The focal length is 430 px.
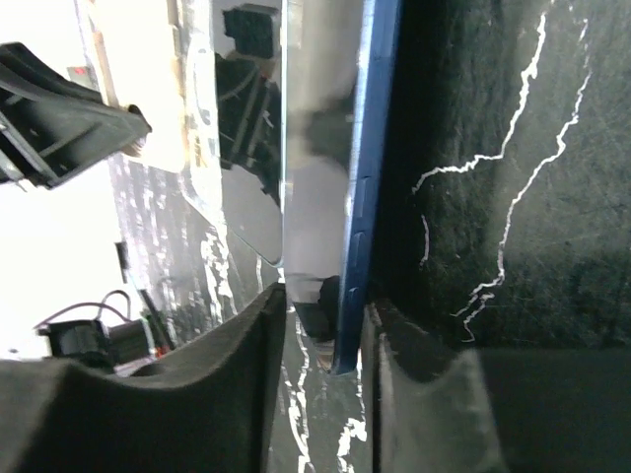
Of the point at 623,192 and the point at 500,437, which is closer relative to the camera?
the point at 500,437

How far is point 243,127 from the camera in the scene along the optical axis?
199 millimetres

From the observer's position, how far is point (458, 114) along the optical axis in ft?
0.34

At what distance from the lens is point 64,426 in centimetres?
4.3

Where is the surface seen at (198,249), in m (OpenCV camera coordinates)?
(-0.094, 0.011, 0.354)

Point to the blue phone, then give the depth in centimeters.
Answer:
(359, 227), 11.9 centimeters

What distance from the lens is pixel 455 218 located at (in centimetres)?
11.2

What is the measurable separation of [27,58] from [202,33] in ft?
0.60

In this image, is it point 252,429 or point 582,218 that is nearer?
point 582,218

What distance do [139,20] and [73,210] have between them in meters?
0.61

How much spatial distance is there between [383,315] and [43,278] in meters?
0.90

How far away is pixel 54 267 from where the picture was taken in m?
0.84

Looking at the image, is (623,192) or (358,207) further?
(358,207)

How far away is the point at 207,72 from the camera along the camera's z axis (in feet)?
0.80

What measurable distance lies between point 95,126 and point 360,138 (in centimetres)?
27.9

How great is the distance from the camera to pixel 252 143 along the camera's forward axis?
0.638 ft

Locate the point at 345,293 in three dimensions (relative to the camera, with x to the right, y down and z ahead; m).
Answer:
(0.009, 0.017, 0.128)

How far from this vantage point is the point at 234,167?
0.22 m
